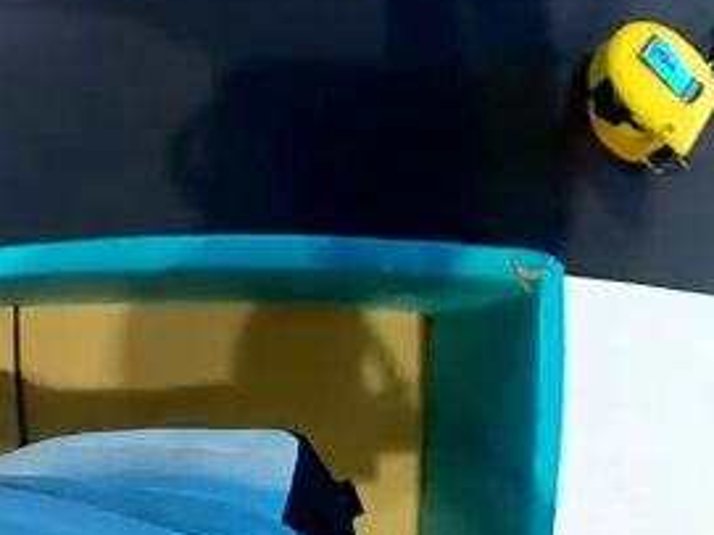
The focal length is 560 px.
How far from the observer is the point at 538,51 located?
0.949ft

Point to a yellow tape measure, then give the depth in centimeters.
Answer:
[654, 96], 23.8 centimeters

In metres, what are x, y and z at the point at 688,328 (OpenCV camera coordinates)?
(0.191, 0.026, 0.280)

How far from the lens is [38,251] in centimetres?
12.5

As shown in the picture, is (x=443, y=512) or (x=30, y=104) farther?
(x=30, y=104)

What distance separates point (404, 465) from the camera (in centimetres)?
25.9

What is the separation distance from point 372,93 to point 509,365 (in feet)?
0.583

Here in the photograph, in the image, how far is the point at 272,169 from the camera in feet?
0.894

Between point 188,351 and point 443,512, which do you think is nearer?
point 443,512

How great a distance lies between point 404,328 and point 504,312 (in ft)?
0.359

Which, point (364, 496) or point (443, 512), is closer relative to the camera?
point (443, 512)

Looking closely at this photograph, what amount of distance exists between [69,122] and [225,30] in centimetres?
9.5

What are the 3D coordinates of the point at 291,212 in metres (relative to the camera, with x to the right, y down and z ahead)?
(-0.032, -0.028, 0.271)

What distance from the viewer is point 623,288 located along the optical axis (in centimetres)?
27.8

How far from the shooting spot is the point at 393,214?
0.900 feet

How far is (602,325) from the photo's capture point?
275 mm

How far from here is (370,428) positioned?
10.21 inches

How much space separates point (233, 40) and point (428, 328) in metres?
0.183
